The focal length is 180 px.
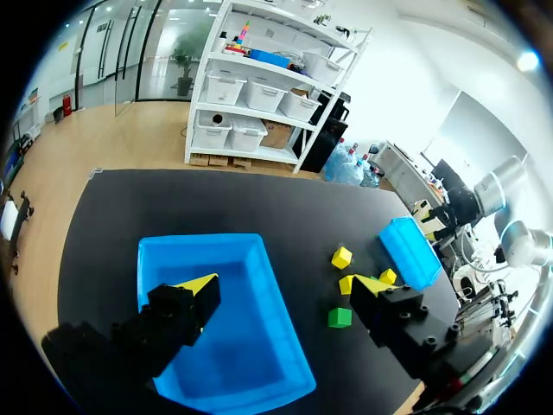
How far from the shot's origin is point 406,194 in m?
2.71

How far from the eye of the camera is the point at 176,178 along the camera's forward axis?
345 mm

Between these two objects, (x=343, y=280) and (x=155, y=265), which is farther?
(x=343, y=280)

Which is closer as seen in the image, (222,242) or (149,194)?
(222,242)

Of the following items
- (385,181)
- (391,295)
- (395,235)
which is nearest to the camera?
(391,295)

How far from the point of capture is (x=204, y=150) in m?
1.36

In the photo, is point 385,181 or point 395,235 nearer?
point 395,235

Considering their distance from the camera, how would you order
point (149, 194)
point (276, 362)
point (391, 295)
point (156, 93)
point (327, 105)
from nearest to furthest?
point (391, 295), point (276, 362), point (149, 194), point (327, 105), point (156, 93)

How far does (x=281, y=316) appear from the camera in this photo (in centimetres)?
19.8

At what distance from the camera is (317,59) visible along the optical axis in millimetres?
1057

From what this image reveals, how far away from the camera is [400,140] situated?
2.61m

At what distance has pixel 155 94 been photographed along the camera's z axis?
5.990 ft

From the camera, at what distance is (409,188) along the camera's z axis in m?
2.65

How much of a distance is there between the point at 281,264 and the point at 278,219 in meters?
0.10

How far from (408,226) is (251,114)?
1292 millimetres

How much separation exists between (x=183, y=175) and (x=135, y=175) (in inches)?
4.83

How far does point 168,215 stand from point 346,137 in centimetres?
259.2

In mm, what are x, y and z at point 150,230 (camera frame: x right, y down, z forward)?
(-232, 33, 252)

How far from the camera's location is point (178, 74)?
5.732ft

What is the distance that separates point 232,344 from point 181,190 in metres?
0.30

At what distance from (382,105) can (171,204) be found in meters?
2.83

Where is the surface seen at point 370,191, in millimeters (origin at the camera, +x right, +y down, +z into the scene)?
(351, -81, 688)

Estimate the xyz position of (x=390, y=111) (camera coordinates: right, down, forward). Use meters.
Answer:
(1.629, -1.523, 2.139)
